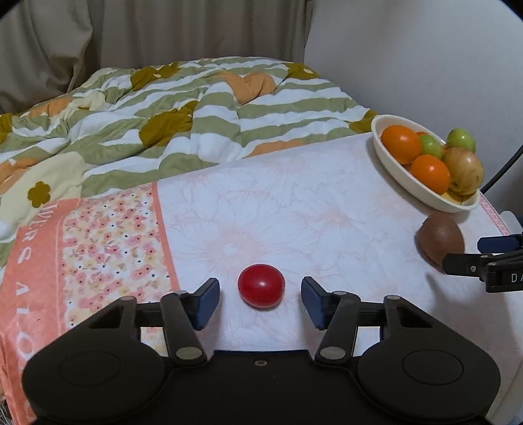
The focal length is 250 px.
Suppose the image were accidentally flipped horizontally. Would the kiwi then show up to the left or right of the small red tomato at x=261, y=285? left
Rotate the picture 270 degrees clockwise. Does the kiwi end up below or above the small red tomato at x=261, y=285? above
